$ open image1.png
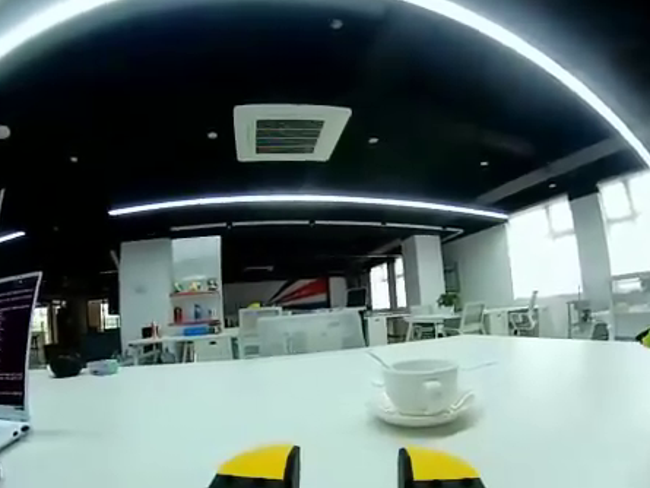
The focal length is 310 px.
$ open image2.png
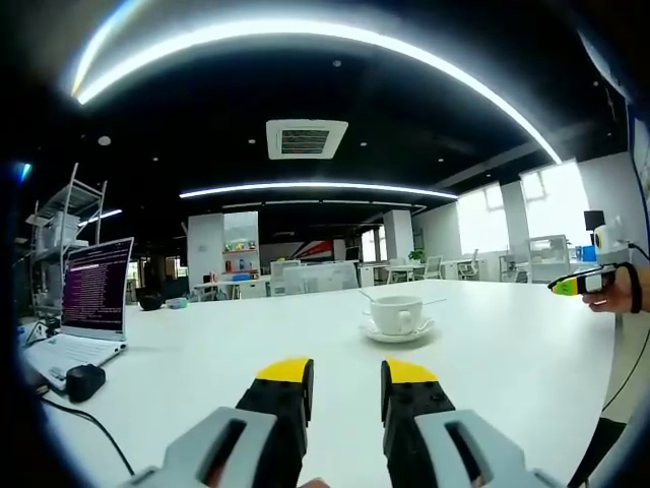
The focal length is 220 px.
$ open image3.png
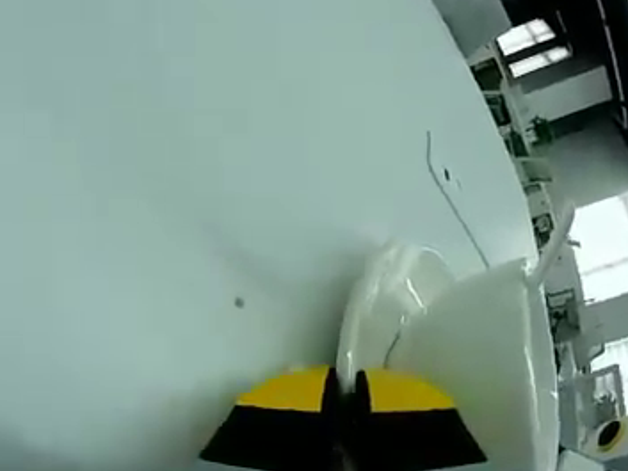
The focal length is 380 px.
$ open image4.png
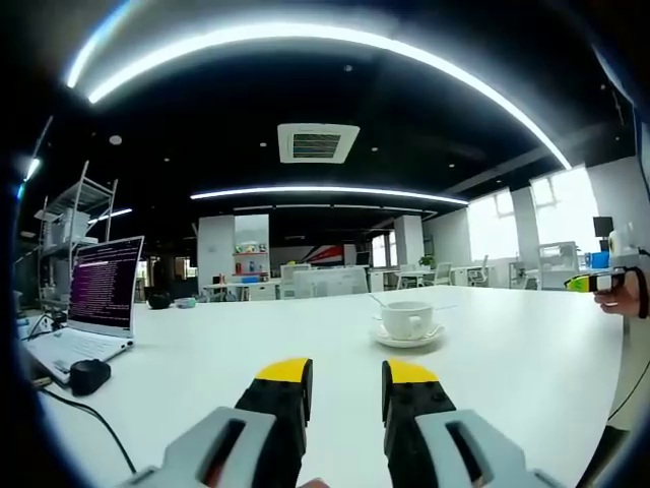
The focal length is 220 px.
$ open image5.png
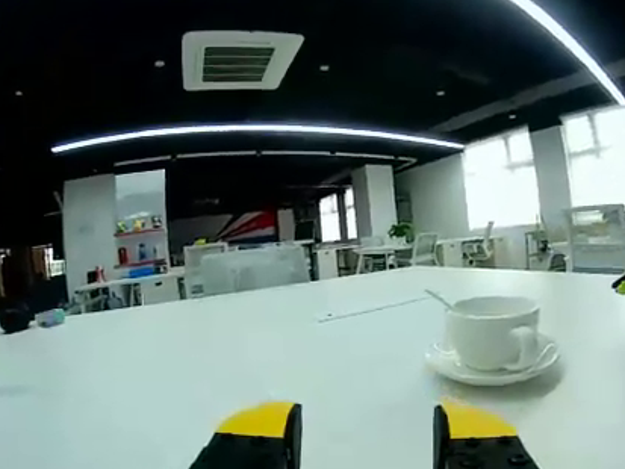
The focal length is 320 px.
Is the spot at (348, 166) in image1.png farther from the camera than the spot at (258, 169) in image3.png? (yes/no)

yes

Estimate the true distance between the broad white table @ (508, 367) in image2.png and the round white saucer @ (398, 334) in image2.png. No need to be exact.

~0.2 m

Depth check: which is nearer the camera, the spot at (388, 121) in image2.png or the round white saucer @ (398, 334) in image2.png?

the round white saucer @ (398, 334) in image2.png

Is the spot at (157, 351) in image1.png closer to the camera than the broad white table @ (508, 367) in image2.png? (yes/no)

no

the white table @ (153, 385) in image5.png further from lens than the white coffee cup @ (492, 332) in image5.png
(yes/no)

yes

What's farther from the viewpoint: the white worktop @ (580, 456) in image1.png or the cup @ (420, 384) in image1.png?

the cup

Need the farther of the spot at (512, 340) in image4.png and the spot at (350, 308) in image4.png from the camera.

the spot at (350, 308) in image4.png

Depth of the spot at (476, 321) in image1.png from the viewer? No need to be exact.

~3.7 m

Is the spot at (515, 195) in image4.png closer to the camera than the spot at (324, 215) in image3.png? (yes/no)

no

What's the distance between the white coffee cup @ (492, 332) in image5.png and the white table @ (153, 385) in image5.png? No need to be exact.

~0.4 m

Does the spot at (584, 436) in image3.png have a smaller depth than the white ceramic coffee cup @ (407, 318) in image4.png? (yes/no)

no

